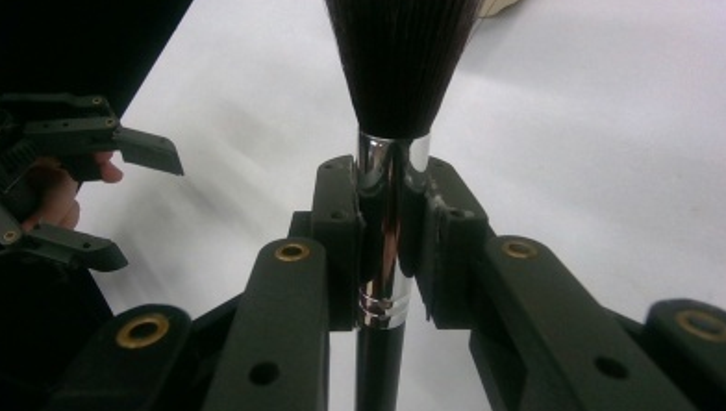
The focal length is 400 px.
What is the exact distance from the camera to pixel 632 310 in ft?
0.46

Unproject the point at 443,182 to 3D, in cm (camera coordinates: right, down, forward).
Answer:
(1.9, -0.5, 9.6)

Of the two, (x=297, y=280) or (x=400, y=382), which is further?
(x=400, y=382)

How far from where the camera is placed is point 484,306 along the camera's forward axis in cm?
7.8

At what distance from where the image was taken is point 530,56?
7.70 inches

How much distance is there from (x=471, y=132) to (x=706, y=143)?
0.292ft

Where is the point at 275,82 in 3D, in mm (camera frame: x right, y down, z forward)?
(-67, -94, 306)

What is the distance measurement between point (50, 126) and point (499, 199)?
24.6 centimetres

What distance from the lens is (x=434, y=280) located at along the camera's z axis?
84 mm

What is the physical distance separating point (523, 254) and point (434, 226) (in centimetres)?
1.8

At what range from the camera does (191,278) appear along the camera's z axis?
28.2cm

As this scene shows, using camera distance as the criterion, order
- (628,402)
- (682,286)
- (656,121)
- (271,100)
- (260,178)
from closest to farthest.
1. (628,402)
2. (682,286)
3. (656,121)
4. (260,178)
5. (271,100)

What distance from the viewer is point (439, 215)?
8.2 centimetres

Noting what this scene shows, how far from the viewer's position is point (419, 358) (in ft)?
0.58

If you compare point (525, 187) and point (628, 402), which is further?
point (525, 187)

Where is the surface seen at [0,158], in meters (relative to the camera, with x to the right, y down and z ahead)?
(-0.197, -0.026, 0.213)

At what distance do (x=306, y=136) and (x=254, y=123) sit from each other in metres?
0.06

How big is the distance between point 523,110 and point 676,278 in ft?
0.30

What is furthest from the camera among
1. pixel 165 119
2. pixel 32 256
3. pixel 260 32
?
pixel 165 119

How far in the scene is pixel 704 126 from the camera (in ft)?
0.48

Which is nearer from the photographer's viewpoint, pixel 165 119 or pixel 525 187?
pixel 525 187

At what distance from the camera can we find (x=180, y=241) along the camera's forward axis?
304mm

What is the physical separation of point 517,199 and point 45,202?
0.915 ft
